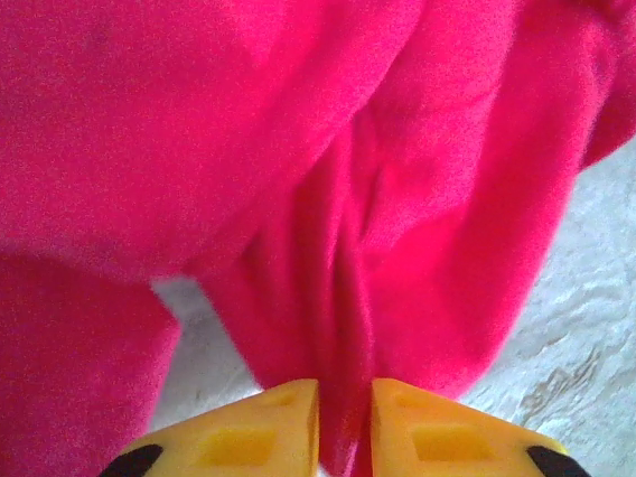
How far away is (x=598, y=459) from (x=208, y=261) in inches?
8.04

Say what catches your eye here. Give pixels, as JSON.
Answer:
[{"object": "t-shirt", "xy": [198, 114]}]

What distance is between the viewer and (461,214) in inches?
4.53

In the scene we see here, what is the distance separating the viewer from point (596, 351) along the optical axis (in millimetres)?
191

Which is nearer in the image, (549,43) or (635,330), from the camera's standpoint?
(549,43)

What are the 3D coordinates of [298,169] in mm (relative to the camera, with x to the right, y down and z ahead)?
(-4, -14, 91)

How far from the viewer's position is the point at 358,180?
105 mm

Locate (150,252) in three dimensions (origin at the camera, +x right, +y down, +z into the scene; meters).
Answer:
(-0.032, 0.003, 0.086)

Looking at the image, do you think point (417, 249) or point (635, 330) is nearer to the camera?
point (417, 249)

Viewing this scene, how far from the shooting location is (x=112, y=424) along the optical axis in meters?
0.091

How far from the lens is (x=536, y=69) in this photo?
0.110 meters

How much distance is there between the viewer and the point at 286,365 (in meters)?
0.098

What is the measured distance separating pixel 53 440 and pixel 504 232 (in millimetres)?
109

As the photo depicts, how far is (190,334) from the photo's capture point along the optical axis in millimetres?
120

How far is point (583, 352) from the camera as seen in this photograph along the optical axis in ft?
0.614

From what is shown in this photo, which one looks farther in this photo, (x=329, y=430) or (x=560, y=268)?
(x=560, y=268)

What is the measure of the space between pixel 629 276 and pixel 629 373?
4.7cm

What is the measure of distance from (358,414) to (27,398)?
2.55 inches
